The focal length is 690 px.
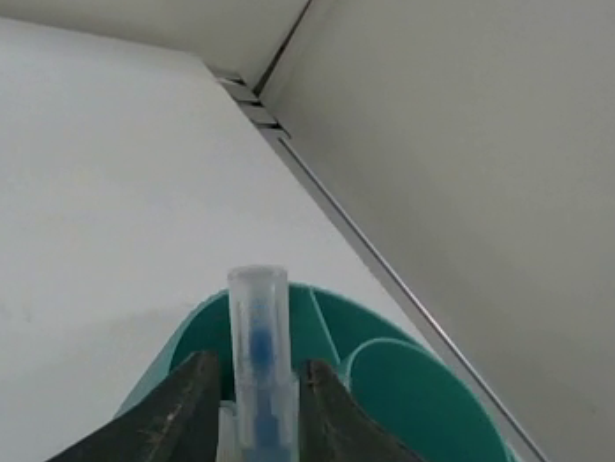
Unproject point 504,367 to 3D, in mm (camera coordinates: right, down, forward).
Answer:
(161, 112, 560)

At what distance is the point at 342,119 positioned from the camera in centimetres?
63.4

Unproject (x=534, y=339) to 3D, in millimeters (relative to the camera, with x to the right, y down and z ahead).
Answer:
(180, 86, 545)

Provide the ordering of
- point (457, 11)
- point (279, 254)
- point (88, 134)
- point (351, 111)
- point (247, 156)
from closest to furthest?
1. point (88, 134)
2. point (279, 254)
3. point (247, 156)
4. point (457, 11)
5. point (351, 111)

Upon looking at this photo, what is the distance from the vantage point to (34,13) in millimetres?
466

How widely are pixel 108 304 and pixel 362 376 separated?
0.496ft

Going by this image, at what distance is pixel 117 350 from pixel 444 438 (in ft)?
0.502

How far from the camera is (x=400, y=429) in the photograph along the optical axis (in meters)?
0.228

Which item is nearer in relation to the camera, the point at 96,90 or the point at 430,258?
the point at 96,90

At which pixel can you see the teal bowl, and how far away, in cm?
(434, 401), 22.1 cm

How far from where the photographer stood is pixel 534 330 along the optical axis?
0.545 metres

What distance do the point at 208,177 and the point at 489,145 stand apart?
0.235m

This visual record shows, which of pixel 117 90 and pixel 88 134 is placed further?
pixel 117 90

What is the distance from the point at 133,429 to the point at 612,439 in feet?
1.661

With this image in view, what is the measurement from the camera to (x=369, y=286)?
476 mm

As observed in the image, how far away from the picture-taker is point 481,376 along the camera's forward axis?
0.546m

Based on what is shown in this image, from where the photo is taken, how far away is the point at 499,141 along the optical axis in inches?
21.82

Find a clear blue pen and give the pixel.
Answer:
[261,404]

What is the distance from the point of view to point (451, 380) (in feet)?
0.715
